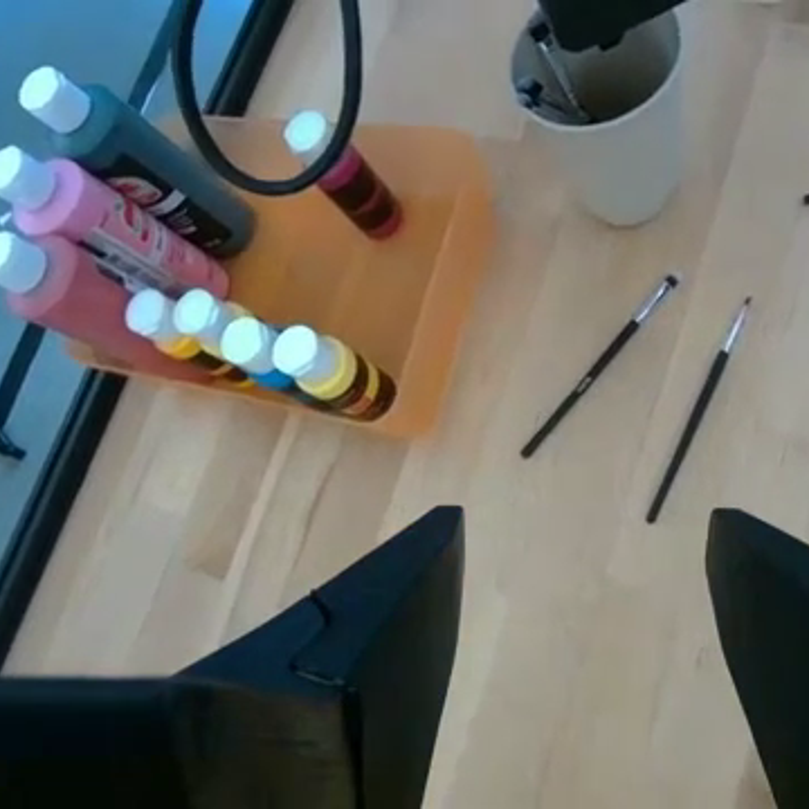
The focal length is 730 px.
Prompt: The cup located at 616,153 — how much sideways and how much up or down to line up?
Response: Adjust 39 millimetres right and 53 millimetres up.

Prompt: Estimate the gripper-frame move that brings the fingertips to the magenta paint bottle located at 68,205.
Response: It's 263 millimetres left, 26 millimetres up and 322 millimetres forward.

Prompt: Lateral shift needed to align the end effector with the bottle-filled translucent orange tray located at 383,293?
Response: Should be 102 millimetres left.

Prompt: remaining gripper advance to the cup located at 616,153?
Response: Approx. 289 millimetres.

